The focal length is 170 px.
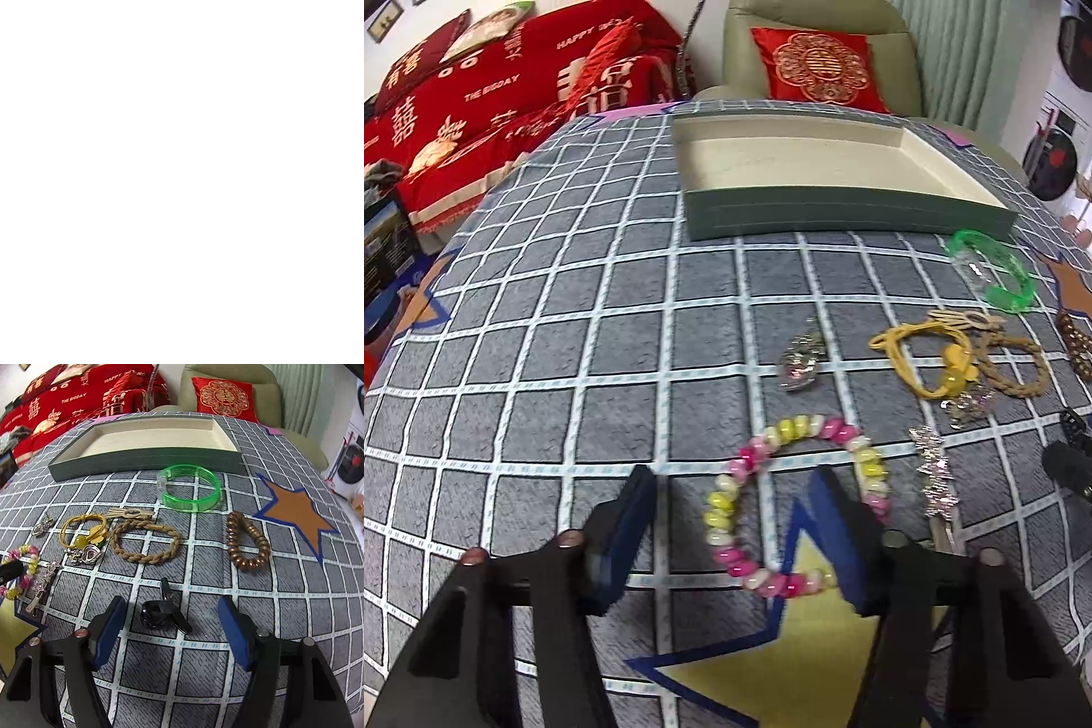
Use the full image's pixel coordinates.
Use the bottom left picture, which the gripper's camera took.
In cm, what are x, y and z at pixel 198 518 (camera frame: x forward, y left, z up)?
(17.0, -1.7, 2.8)

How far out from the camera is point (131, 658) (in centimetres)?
9.7

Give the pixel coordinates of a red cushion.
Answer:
(223,398)

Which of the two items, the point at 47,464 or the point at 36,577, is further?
the point at 47,464

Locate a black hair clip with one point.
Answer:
[161, 613]

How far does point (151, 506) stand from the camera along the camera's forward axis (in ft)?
0.582

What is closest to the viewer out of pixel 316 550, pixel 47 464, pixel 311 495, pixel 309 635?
pixel 309 635

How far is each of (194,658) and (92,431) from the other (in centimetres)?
45.8

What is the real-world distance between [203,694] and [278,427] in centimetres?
144.7

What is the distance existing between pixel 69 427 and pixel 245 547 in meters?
1.325

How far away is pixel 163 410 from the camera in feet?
2.184

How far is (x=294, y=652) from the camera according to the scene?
5.8 centimetres

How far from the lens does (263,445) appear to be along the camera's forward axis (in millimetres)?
323

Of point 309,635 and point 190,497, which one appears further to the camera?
point 190,497

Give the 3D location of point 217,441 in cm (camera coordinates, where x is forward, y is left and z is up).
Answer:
(29.7, -7.4, 21.2)

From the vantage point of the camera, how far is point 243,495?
196 millimetres

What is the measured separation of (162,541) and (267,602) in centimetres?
10.5

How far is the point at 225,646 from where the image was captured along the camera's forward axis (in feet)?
0.342

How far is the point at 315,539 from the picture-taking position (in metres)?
0.167

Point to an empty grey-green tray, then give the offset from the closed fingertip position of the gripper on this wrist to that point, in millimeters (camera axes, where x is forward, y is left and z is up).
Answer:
[147, 461], offset (79, 36, 157)
